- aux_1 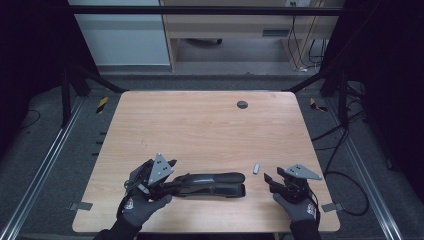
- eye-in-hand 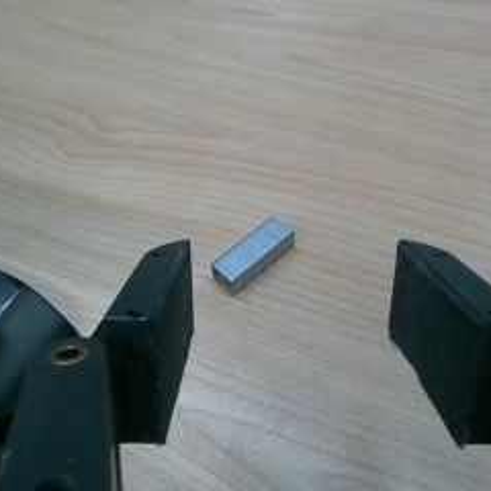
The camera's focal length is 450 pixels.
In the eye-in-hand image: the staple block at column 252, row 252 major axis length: 4 cm
